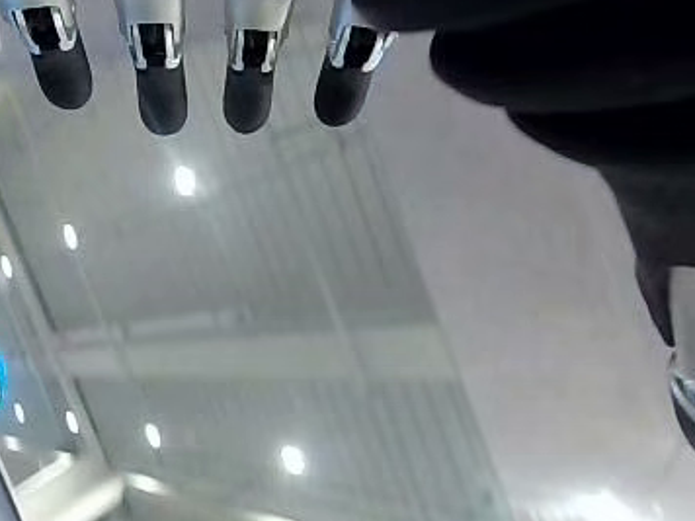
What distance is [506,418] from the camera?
3.181ft

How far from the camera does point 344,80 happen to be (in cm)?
15.9

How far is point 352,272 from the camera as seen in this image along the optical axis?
2.877 feet

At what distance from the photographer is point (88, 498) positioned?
44.4 centimetres

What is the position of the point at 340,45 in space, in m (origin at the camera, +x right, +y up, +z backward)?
(-0.002, 0.055, -0.146)

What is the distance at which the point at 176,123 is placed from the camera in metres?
0.151

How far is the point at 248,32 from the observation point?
15.1 cm

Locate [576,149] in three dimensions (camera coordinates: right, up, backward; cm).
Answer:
(4.0, 2.0, -10.8)

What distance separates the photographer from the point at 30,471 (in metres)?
0.414

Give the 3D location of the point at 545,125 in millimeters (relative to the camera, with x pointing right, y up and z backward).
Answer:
(34, 24, -106)

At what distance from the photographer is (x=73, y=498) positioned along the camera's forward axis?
434mm

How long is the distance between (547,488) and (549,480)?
13 mm

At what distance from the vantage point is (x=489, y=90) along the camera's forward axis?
0.110m
